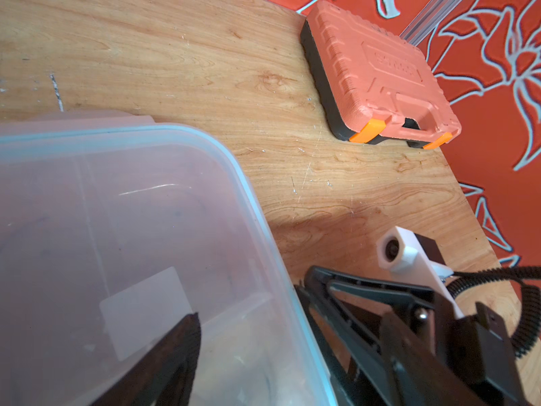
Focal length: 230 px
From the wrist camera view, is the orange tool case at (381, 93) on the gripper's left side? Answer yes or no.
no
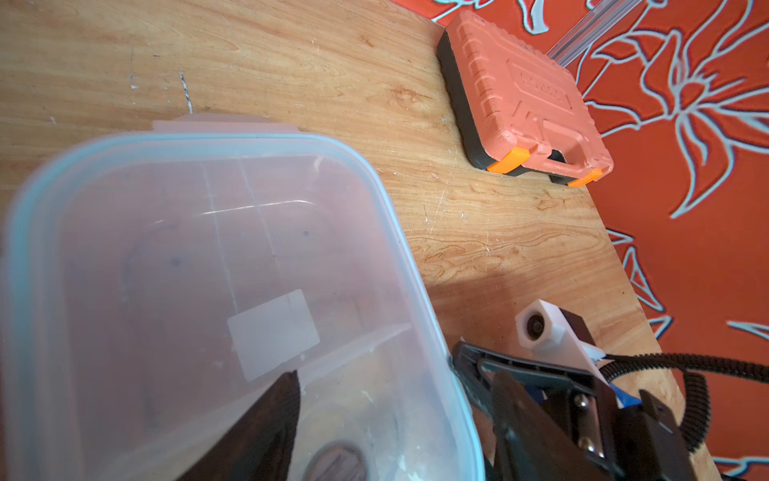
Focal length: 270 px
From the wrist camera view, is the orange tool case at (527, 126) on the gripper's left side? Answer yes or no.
no
